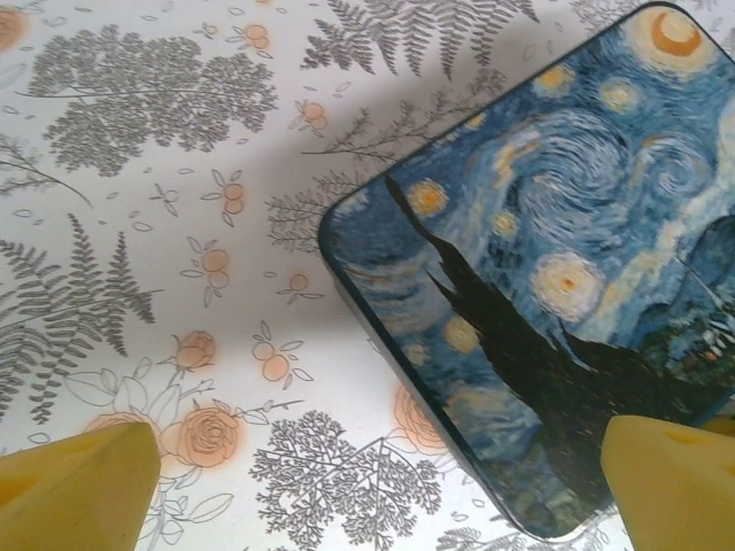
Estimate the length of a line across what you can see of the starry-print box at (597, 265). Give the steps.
Physical size ≈ 12.5 cm
Edges: (488, 106), (703, 418)
Size in the image = √((703 − 488)² + (418 − 106)²) = 379 px
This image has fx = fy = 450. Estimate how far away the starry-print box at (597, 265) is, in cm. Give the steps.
Depth = focal length × physical size / size in the image = 450 × 12.5 / 379 = 14.8 cm
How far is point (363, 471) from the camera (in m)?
0.203
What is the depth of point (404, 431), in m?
0.208
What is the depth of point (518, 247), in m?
0.150
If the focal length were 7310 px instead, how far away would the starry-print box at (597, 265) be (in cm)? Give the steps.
Depth = focal length × physical size / size in the image = 7310 × 12.5 / 379 = 241.1 cm
